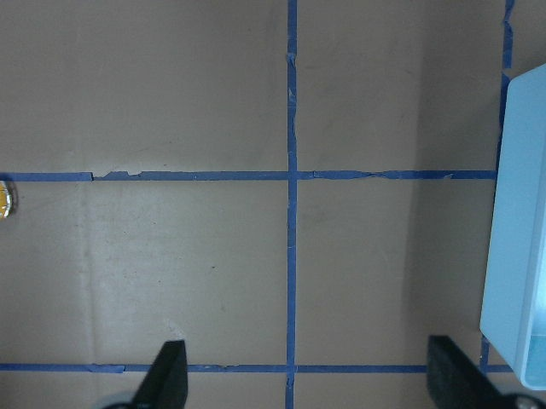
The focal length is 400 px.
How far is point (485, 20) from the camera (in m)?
0.425
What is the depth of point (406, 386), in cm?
48.9
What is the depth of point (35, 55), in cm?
43.7
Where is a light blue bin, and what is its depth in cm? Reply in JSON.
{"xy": [514, 294], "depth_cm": 39.9}
